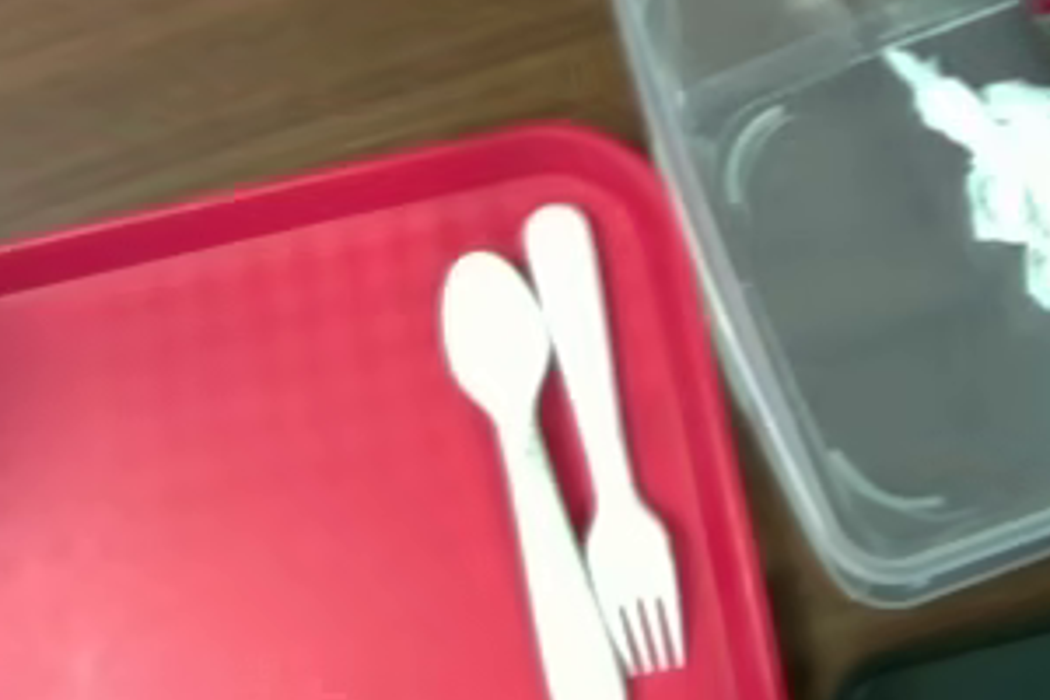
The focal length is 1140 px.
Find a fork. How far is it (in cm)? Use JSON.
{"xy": [631, 554], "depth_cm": 36.3}
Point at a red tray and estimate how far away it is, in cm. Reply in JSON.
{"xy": [173, 526], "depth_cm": 38.2}
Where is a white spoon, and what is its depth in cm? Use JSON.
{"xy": [491, 316], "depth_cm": 38.2}
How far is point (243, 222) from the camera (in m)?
0.40
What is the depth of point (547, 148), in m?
0.39
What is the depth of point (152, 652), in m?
0.37
